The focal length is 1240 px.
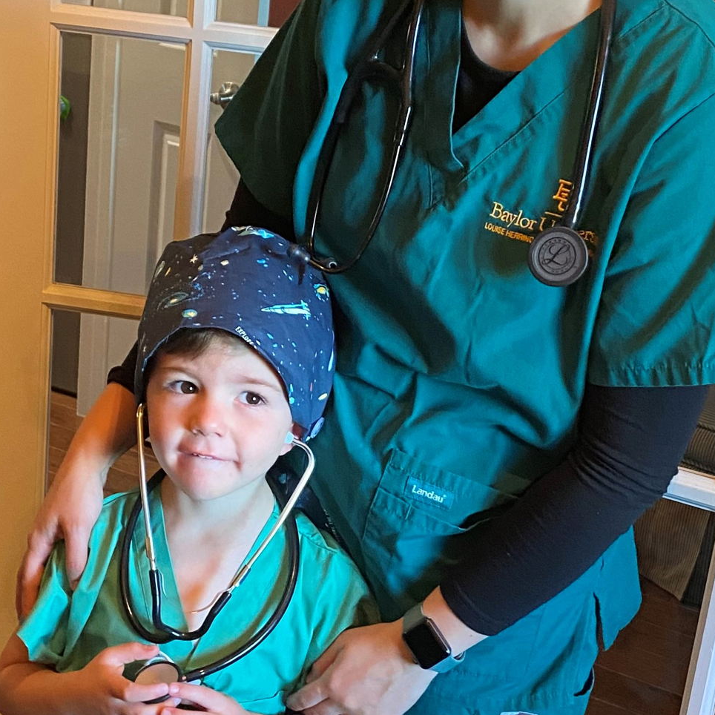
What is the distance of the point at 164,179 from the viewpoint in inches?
60.5

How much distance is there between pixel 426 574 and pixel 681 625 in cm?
45

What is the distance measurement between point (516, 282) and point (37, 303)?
79 cm

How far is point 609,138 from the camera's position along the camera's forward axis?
3.16ft

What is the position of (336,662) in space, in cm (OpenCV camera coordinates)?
(-2, 25, 106)

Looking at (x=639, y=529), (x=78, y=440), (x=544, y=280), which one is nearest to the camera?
(x=544, y=280)

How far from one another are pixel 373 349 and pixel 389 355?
0.02 m

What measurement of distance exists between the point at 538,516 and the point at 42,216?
2.68ft

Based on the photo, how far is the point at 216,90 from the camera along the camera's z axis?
1465 millimetres

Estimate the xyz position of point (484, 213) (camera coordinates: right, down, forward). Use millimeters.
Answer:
(104, -119, 1014)

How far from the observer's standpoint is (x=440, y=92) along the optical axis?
104 centimetres

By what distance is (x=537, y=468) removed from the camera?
1069 mm

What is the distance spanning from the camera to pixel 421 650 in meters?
1.04

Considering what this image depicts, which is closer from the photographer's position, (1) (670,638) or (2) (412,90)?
(2) (412,90)

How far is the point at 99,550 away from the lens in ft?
3.62

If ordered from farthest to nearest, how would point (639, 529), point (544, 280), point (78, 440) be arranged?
point (639, 529) → point (78, 440) → point (544, 280)

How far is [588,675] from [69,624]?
1.55ft

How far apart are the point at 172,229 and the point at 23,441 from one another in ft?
1.16

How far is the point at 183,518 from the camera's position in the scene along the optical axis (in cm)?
109

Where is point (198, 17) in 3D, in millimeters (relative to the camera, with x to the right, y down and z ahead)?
(-187, -400, 1421)

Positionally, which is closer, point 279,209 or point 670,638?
point 279,209

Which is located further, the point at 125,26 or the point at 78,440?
the point at 125,26

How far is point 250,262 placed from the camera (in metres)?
1.02
